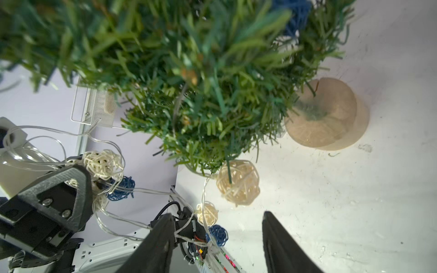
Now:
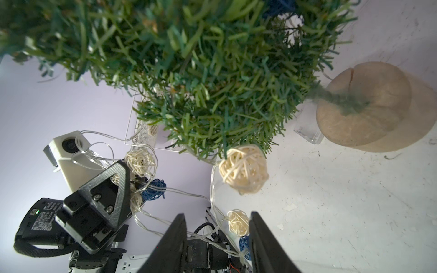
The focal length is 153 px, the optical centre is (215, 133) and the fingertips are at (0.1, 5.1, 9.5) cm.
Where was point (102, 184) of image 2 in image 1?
[53, 188]
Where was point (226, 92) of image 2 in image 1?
[235, 121]
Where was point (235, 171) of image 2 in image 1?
[236, 189]
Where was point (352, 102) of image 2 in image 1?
[315, 111]
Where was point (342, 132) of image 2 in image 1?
[303, 134]
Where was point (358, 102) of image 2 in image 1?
[319, 112]
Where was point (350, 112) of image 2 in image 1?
[311, 119]
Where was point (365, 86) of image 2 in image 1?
[326, 99]
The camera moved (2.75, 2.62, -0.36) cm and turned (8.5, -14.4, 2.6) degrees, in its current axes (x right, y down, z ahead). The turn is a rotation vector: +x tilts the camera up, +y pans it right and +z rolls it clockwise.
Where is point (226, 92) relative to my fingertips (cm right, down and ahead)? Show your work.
In image 1: (235, 121)
Lens distortion: small
Without the rotation = (235, 121) rotated by (-8.5, 14.4, -2.6) degrees = (276, 142)
Parallax in x = 276 - 226 = 50 px
Pixels from centre = 276 - 215 = 61 px
Depth = (focal length * move right - pixels from centre * move ahead) / parallax = (153 * 2.75 - 61 * (-0.36)) / 50 = (420.75 - (-21.96)) / 50 = 442.71 / 50 = 8.9 cm
Right of the camera ≈ 0.6 cm
Down from the camera ≈ -2.2 cm
Offset = (right, down, depth) - fingertips = (0.6, -2.2, 8.9) - (0.1, 5.1, 9.5) = (0.5, -7.3, -0.6) cm
If I closed now, would that point be between the fingertips? no
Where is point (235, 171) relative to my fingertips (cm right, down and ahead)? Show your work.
In image 1: (236, 189)
Lens distortion: small
Without the rotation = (236, 189) rotated by (-8.5, 14.4, -2.6) degrees = (284, 220)
Parallax in x = 284 - 235 = 49 px
Pixels from centre = 284 - 215 = 69 px
Depth = (focal length * move right - pixels from centre * move ahead) / parallax = (153 * 2.75 - 69 * (-0.36)) / 49 = (420.75 - (-24.84)) / 49 = 445.59 / 49 = 9.1 cm
Right of the camera ≈ 1.2 cm
Down from the camera ≈ 2.1 cm
Offset = (right, down, depth) - fingertips = (1.2, 2.1, 9.1) - (0.1, 5.1, 9.5) = (1.1, -3.0, -0.4) cm
If I closed now, would that point be between the fingertips? no
